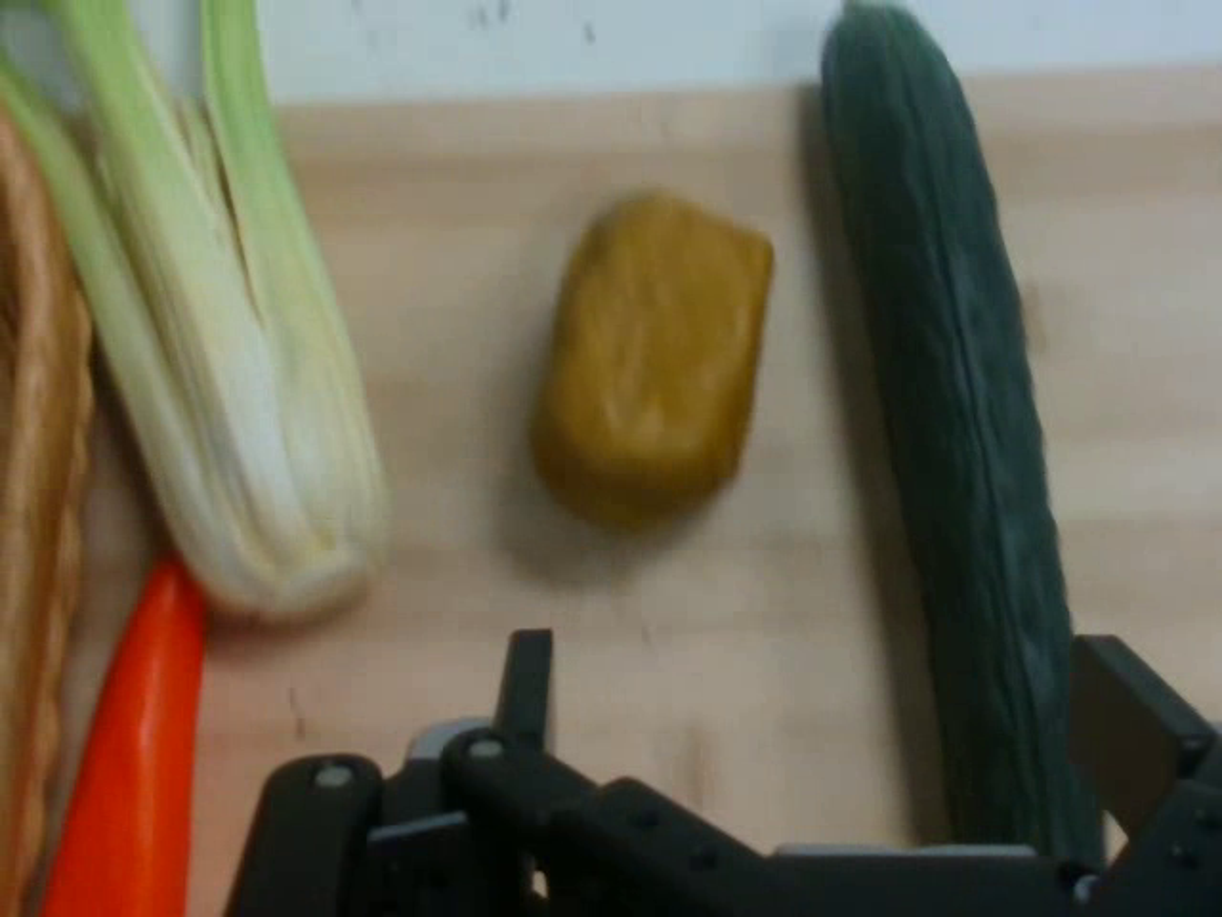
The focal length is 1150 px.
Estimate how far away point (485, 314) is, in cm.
33.7
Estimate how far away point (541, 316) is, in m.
0.34
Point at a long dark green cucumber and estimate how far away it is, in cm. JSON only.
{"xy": [919, 199], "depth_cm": 30.9}
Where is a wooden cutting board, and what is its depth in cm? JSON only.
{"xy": [739, 663], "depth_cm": 31.1}
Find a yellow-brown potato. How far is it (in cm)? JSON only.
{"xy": [669, 367], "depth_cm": 29.7}
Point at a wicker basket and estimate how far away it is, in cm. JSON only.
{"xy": [44, 323], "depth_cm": 27.1}
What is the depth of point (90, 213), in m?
0.30
